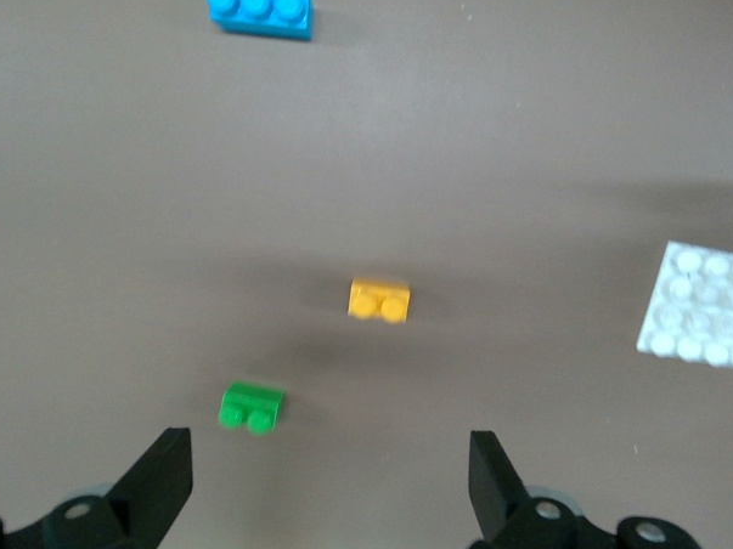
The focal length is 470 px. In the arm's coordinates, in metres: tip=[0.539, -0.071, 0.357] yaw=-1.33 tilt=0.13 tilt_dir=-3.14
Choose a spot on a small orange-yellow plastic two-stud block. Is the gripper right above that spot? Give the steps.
Small orange-yellow plastic two-stud block: at (376, 299)
Spot straight below the gripper: (362, 247)
Gap right in the picture ≈ 0.014 m
Gap up in the picture ≈ -0.048 m
Picture right, in the arm's axes = (cos(yaw), sin(yaw)) = (cos(-1.33), sin(-1.33)) = (0.238, -0.971)
Picture up, in the arm's axes = (-sin(yaw), cos(yaw)) = (0.971, 0.238)
Move = gap right · picture right + gap up · picture up = 0.014 · (0.238, -0.971) + (-0.048) · (0.971, 0.238) = (-0.043, -0.025) m
Goal = tip + move = (0.539, -0.071) + (-0.043, -0.025) = (0.496, -0.096) m
Length of the move = √((-0.043)² + (-0.025)²) = 0.050 m
Lined up (within 0.02 m)? 0.050 ≥ 0.02, so no
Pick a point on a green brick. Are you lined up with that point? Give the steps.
Green brick: at (249, 403)
Spot straight below the gripper: (362, 247)
Gap right in the picture ≈ -0.131 m
Gap up in the picture ≈ -0.169 m
Picture right, in the arm's axes = (cos(yaw), sin(yaw)) = (cos(-1.33), sin(-1.33)) = (0.238, -0.971)
Picture up, in the arm's axes = (-sin(yaw), cos(yaw)) = (0.971, 0.238)
Move = gap right · picture right + gap up · picture up = -0.131 · (0.238, -0.971) + (-0.169) · (0.971, 0.238) = (-0.195, 0.087) m
Goal = tip + move = (0.539, -0.071) + (-0.195, 0.087) = (0.344, 0.016) m
Length of the move = √((-0.195)² + 0.087²) = 0.214 m
Lined up (within 0.02 m)? 0.214 ≥ 0.02, so no
